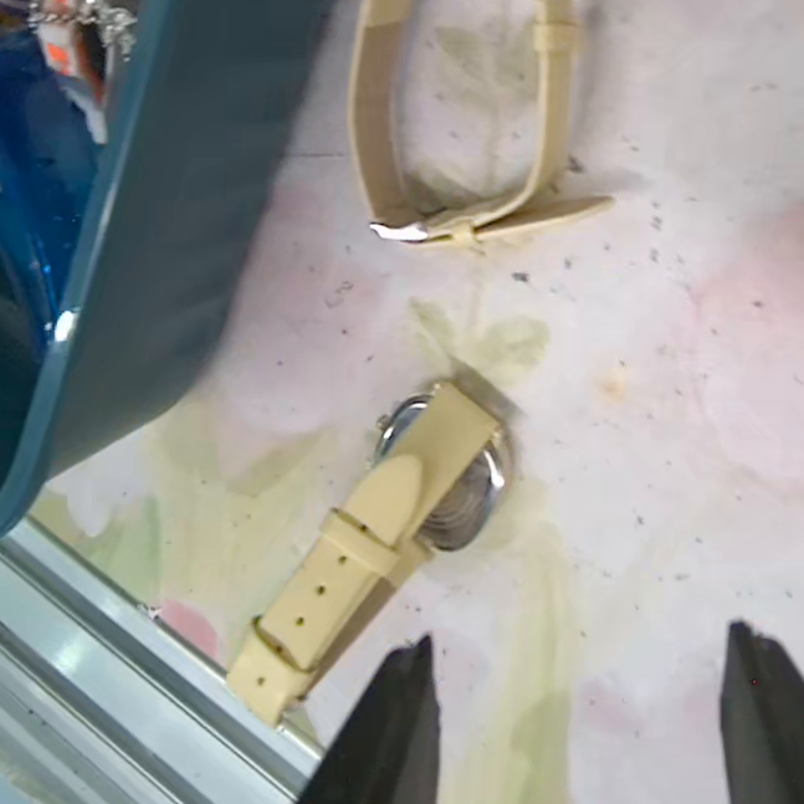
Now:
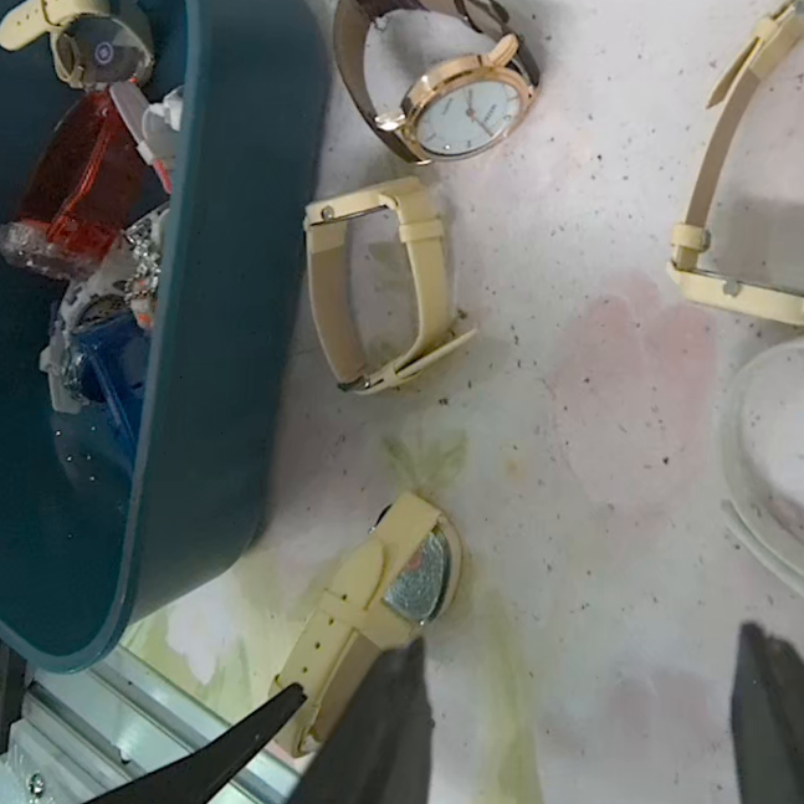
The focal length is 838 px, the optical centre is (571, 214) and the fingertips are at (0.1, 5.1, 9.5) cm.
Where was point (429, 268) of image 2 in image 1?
[559, 96]
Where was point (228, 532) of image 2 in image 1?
[165, 381]
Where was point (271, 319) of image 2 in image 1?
[274, 103]
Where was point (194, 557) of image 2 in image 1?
[119, 413]
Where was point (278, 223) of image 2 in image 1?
out of view
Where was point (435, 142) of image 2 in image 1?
out of view
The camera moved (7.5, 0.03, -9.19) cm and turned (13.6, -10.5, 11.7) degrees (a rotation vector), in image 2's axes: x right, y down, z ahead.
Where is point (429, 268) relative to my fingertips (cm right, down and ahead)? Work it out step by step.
Same point in image 1: (559, 96)
Lens distortion: small
Corrected for the turn = (559, 96) rotated by (-13.6, 10.5, -11.7) degrees = (710, 284)
Parallax in x = 710 - 429 = 281 px
Pixels from centre = 710 - 571 = 139 px
Depth = (focal length × move right - pixels from centre × move ahead) / parallax = (838 × 7.5 - 139 × (-9.19)) / 281 = (6285 - (-1277.41)) / 281 = 7562.41 / 281 = 26.9 cm
Right of the camera = (x - centre x) × depth / focal length = (429 - 571) × 26.9 / 838 = -4.6 cm
Down from the camera = (y - centre y) × depth / focal length = (268 - 214) × 26.9 / 838 = 1.7 cm
From the fingertips = (right, down, depth) - fingertips = (-4.6, 1.7, 26.9) - (0.1, 5.1, 9.5) = (-4.7, -3.4, 17.4) cm
Is that point where the fingertips would close? no
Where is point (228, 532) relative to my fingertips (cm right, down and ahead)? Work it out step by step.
Same point in image 1: (165, 381)
Lens distortion: small
Corrected for the turn = (165, 381) rotated by (-13.6, 10.5, -11.7) degrees = (376, 650)
Parallax in x = 376 - 228 = 148 px
Pixels from centre = 376 - 571 = -195 px
Depth = (focal length × move right - pixels from centre × move ahead) / parallax = (838 × 7.5 - (-195) × (-9.19)) / 148 = (6285 - 1792.05) / 148 = 4492.95 / 148 = 30.4 cm
Right of the camera ≈ -12.4 cm
Down from the camera ≈ 10.7 cm
From the fingertips = (right, down, depth) - fingertips = (-12.4, 10.7, 30.4) - (0.1, 5.1, 9.5) = (-12.5, 5.6, 20.9) cm
Is that point where the fingertips would close? no
